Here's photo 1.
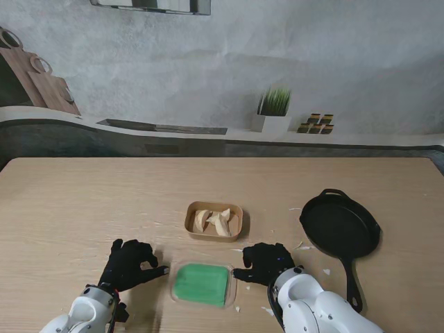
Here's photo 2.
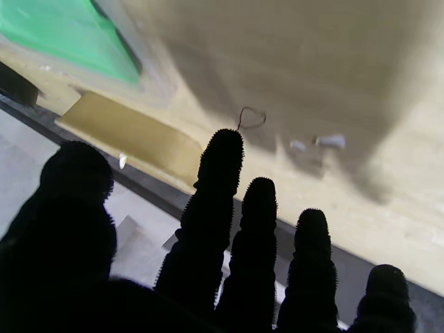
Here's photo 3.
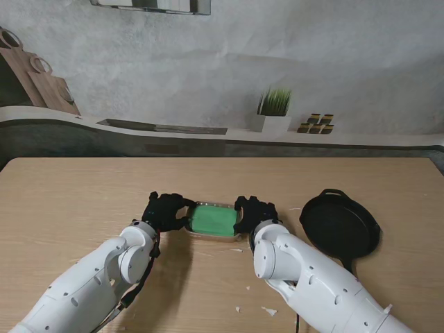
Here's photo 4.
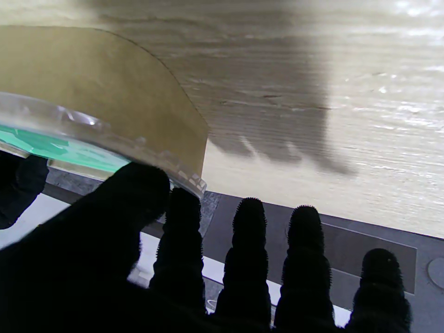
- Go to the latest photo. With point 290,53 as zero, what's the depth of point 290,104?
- 2.7 cm.
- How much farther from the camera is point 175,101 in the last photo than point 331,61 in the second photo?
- 3.1 cm.
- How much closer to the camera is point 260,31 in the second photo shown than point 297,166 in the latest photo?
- 9.6 cm.
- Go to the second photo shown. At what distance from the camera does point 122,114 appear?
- 25.1 cm.
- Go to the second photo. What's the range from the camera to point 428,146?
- 9.0 cm.
